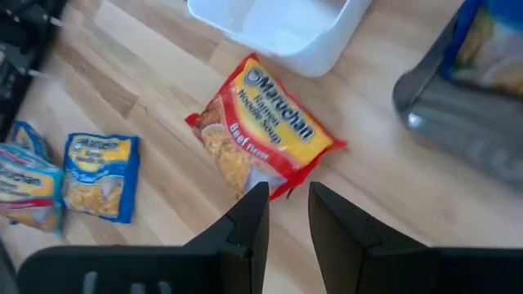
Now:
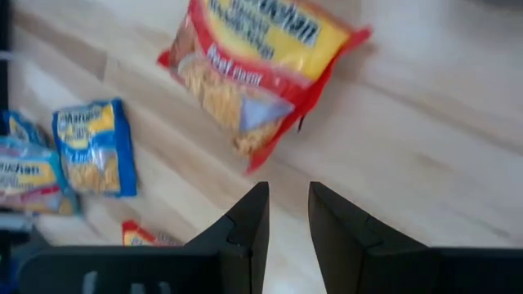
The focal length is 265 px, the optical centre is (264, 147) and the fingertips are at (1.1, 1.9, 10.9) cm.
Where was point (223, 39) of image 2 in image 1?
[245, 121]
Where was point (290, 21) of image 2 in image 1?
[294, 122]
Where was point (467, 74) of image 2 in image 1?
[405, 183]
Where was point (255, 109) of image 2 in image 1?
[259, 177]
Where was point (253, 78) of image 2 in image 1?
[262, 154]
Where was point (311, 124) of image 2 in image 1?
[296, 194]
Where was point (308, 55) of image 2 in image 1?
[303, 148]
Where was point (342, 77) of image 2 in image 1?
[323, 165]
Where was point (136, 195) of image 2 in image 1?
[129, 223]
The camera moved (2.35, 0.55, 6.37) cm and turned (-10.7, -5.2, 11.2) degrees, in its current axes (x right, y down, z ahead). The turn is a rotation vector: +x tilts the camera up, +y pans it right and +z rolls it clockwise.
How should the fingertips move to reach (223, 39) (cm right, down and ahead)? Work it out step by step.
In image 1: (245, 121)
Lens distortion: small
Corrected for the turn = (245, 121) rotated by (10.7, 5.2, -11.2) degrees = (259, 72)
Shift in x = 259 - 223 = 36 px
Pixels from centre = 259 - 264 = -5 px
Depth = (focal length · move right - pixels from centre · move ahead) / shift = (265 · 2.35 - (-5) · 6.37) / 36 = (622.75 - (-31.85)) / 36 = 654.6 / 36 = 18.2 cm
Right of the camera = (x - centre x) · depth / focal length = (223 - 264) · 18.2 / 265 = -2.8 cm
Down from the camera = (y - centre y) · depth / focal length = (39 - 147) · 18.2 / 265 = -7.4 cm
Offset = (right, down, depth) - fingertips = (-2.8, -7.4, 18.2) - (1.1, 1.9, 10.9) = (-3.9, -9.3, 7.3) cm
Between the fingers? no
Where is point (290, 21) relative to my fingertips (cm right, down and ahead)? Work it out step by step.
In image 1: (294, 122)
Lens distortion: small
Corrected for the turn = (294, 122) rotated by (10.7, 5.2, -11.2) degrees = (309, 62)
Shift in y = 62 - 21 = 41 px
Pixels from centre = 62 - 147 = -85 px
Depth = (focal length · move down - pixels from centre · move ahead) / shift = (265 · 0.55 - (-85) · 6.37) / 41 = (145.75 - (-541.45)) / 41 = 687.2 / 41 = 16.8 cm
Right of the camera = (x - centre x) · depth / focal length = (290 - 264) · 16.8 / 265 = 1.6 cm
Down from the camera = (y - centre y) · depth / focal length = (21 - 147) · 16.8 / 265 = -8.0 cm
Offset = (right, down, depth) - fingertips = (1.6, -8.0, 16.8) - (1.1, 1.9, 10.9) = (0.5, -9.9, 5.9) cm
Between the fingers? no
